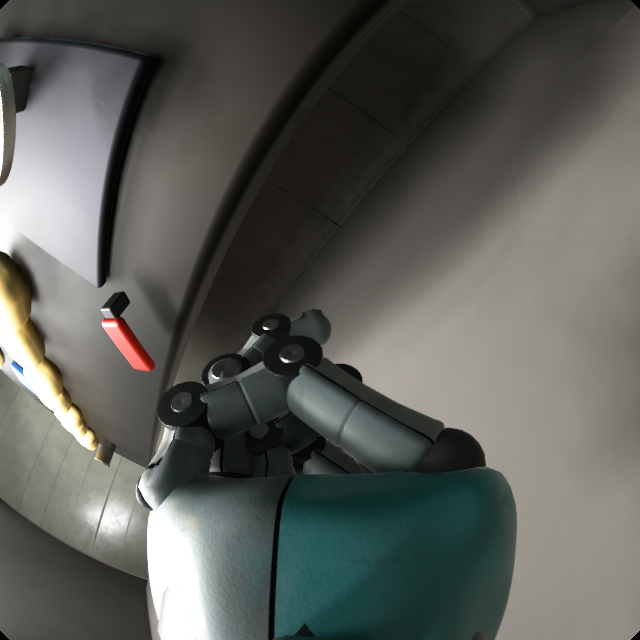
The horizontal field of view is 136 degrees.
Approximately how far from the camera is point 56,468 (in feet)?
5.153

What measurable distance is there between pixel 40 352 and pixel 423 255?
2.683ft

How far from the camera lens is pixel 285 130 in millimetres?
169

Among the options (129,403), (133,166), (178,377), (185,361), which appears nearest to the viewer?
(133,166)

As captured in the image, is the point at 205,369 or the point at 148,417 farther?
the point at 148,417

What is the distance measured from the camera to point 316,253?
3.561ft

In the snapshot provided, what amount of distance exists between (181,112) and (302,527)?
0.235 m

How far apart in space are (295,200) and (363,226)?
34.6cm

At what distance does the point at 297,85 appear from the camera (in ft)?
0.426

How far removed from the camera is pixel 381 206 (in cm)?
68.3

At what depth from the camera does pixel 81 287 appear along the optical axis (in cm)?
27.0

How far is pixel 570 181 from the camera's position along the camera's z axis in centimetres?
17.7

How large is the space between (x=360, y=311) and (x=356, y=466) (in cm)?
42.9

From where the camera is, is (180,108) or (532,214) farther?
(532,214)

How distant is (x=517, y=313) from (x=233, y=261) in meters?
1.130

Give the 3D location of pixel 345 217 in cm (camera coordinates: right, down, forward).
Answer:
(9.7, -38.8, 96.5)

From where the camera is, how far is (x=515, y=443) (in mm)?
152

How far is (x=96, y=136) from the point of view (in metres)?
0.128

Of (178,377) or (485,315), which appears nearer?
(485,315)

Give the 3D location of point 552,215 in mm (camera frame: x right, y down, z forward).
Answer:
(248, -111, 195)

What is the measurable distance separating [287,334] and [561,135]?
1.423 feet

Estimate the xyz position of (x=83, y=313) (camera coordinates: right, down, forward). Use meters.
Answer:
(-0.372, -0.010, 0.308)

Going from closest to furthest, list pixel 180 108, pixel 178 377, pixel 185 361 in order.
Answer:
pixel 180 108 < pixel 185 361 < pixel 178 377
